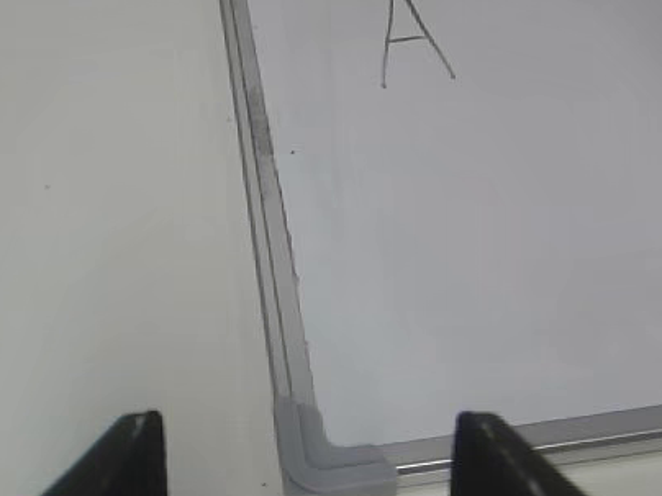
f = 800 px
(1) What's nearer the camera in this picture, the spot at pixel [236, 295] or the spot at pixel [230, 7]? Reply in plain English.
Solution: In the depth comparison of the spot at pixel [236, 295] and the spot at pixel [230, 7], the closer one is the spot at pixel [236, 295].
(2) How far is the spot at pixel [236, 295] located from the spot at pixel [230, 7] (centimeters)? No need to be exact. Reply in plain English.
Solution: Measured point to point, the spot at pixel [236, 295] and the spot at pixel [230, 7] are 24 centimetres apart.
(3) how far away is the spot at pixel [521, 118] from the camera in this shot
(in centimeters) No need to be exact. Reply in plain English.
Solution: In camera coordinates, the spot at pixel [521, 118] has a depth of 48 centimetres.
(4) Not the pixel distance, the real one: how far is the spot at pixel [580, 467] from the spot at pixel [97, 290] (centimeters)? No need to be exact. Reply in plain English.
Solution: From the spot at pixel [580, 467] to the spot at pixel [97, 290] it is 25 centimetres.
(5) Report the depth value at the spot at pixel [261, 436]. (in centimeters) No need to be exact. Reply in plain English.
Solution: The spot at pixel [261, 436] sits 37 centimetres from the camera.
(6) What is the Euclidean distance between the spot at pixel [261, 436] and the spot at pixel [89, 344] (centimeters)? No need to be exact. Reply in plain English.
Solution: The spot at pixel [89, 344] lies at a distance from the spot at pixel [261, 436] of about 10 centimetres.
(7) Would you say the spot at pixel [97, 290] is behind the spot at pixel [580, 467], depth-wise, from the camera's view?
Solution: yes
